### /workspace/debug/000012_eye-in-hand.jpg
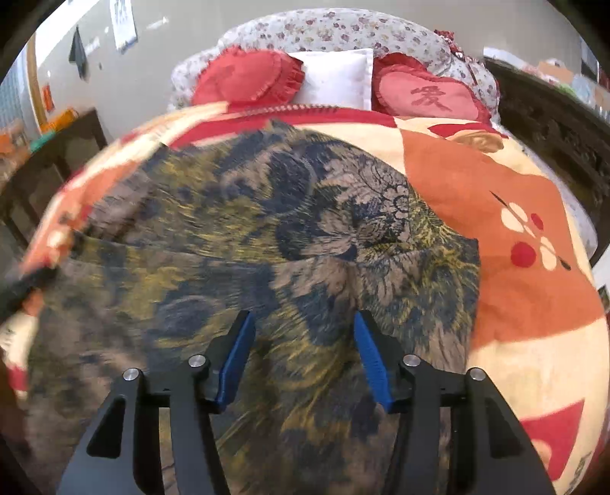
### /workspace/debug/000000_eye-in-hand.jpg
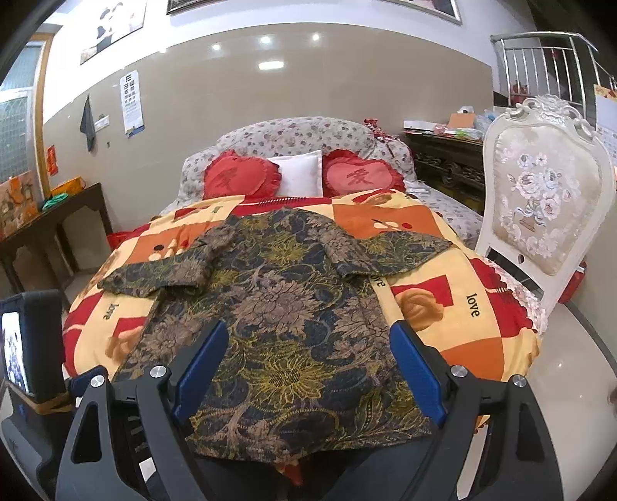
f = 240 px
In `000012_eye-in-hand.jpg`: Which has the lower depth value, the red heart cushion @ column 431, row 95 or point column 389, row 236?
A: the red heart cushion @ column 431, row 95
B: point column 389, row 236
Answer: B: point column 389, row 236
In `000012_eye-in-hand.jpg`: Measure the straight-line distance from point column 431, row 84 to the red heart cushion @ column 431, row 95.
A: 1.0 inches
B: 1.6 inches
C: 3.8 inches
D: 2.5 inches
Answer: D: 2.5 inches
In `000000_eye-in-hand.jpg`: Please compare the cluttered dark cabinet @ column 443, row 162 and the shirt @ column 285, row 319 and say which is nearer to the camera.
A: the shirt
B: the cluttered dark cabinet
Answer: A: the shirt
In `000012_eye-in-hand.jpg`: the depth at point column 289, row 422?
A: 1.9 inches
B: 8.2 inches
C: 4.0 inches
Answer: C: 4.0 inches
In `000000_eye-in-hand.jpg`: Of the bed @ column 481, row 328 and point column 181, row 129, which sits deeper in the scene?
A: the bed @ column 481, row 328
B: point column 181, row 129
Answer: B: point column 181, row 129
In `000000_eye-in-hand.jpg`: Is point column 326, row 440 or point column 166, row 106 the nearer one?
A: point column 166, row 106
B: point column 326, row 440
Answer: B: point column 326, row 440
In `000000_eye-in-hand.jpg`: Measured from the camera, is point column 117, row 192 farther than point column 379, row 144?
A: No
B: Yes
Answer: B: Yes
